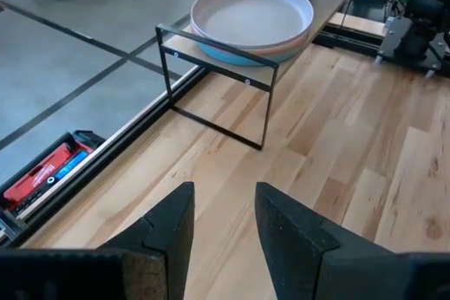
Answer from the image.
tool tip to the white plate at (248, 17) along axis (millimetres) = 395
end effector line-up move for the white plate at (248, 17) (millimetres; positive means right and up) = 61, 96
